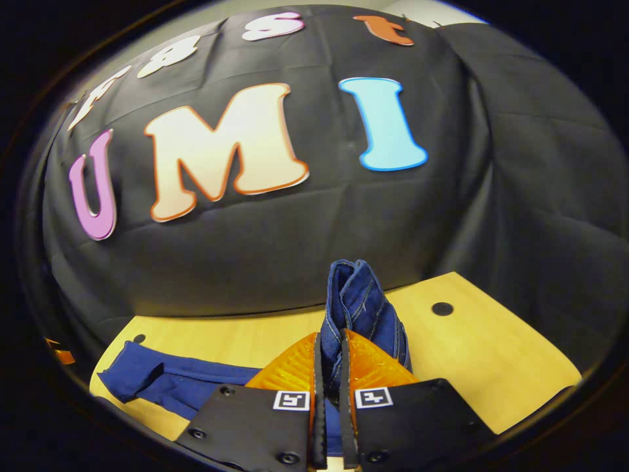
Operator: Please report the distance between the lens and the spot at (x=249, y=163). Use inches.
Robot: It's about 14.1 inches away.
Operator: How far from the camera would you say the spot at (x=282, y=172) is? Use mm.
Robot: Close to 374 millimetres.
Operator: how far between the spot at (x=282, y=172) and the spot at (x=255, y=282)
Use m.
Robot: Just about 0.287 metres.
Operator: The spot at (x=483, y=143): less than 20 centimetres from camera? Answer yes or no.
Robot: no
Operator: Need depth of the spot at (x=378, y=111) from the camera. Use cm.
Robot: Close to 36.0 centimetres.
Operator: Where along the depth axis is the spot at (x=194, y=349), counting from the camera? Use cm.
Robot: 35.4 centimetres.
